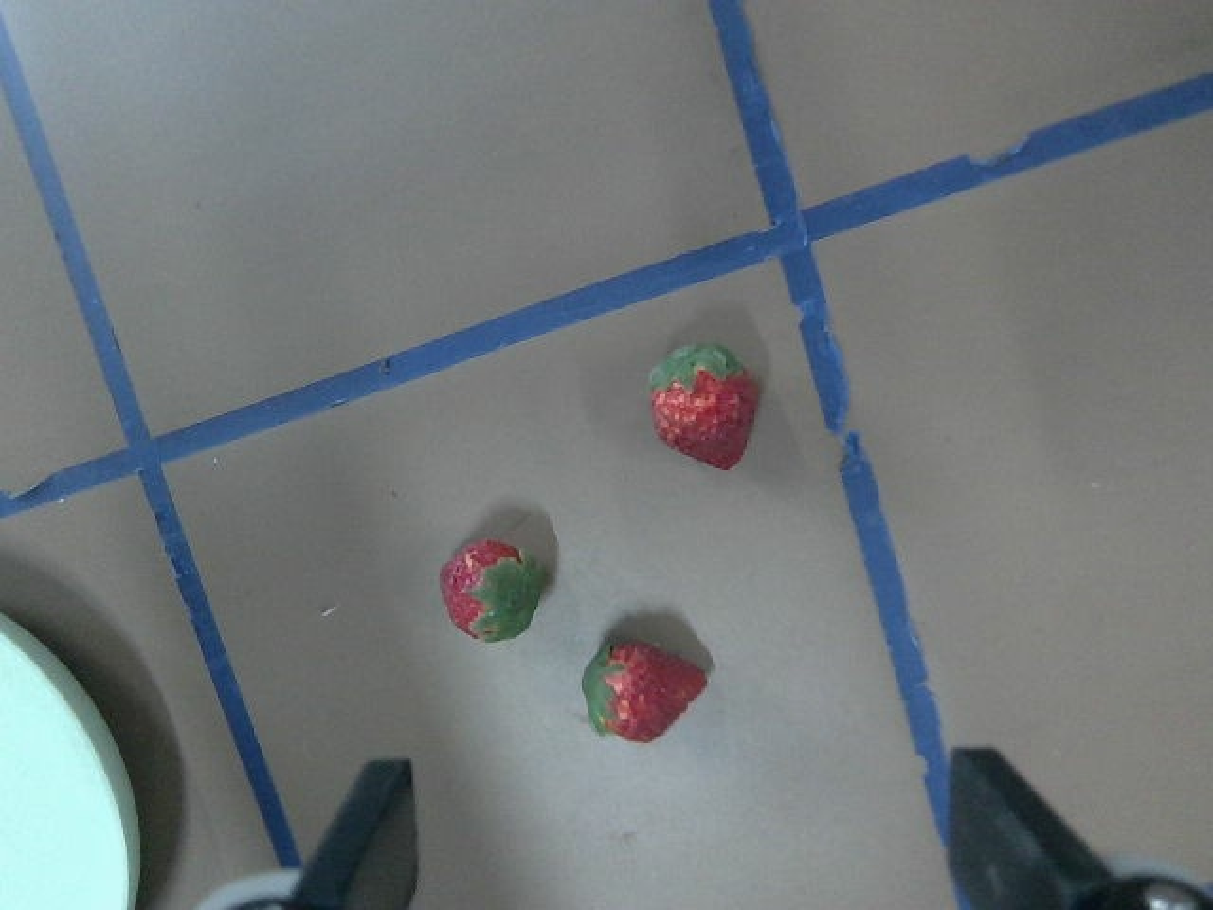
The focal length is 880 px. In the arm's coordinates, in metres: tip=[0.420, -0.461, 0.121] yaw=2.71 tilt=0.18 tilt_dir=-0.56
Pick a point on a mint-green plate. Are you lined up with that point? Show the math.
Mint-green plate: pixel (69, 823)
Spot straight below the gripper: (722, 599)
Error right in the image ≈ -0.252 m
Error up in the image ≈ -0.094 m
Image right, in the arm's axes = (cos(yaw), sin(yaw)) = (cos(2.71), sin(2.71)) = (-0.908, 0.418)
Image up, in the arm's axes = (-sin(yaw), cos(yaw)) = (-0.418, -0.908)
Move = error right × image right + error up × image up = -0.252 × (-0.908, 0.418) + (-0.094) × (-0.418, -0.908) = (0.268, -0.020) m
Target = tip + move = (0.420, -0.461) + (0.268, -0.020) = (0.688, -0.481) m
Length of the move = √(0.268² + (-0.020)²) = 0.269 m
Lined up (within 0.02 m)? 0.269 ≥ 0.02, so no
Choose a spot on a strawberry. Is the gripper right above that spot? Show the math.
Strawberry: pixel (637, 687)
Spot straight below the gripper: (722, 599)
Error right in the image ≈ -0.025 m
Error up in the image ≈ -0.022 m
Image right, in the arm's axes = (cos(yaw), sin(yaw)) = (cos(2.71), sin(2.71)) = (-0.908, 0.418)
Image up, in the arm's axes = (-sin(yaw), cos(yaw)) = (-0.418, -0.908)
Move = error right × image right + error up × image up = -0.025 × (-0.908, 0.418) + (-0.022) × (-0.418, -0.908) = (0.032, 0.010) m
Target = tip + move = (0.420, -0.461) + (0.032, 0.010) = (0.452, -0.451) m
Length of the move = √(0.032² + 0.010²) = 0.034 m
Lined up (within 0.02 m)? 0.034 ≥ 0.02, so no
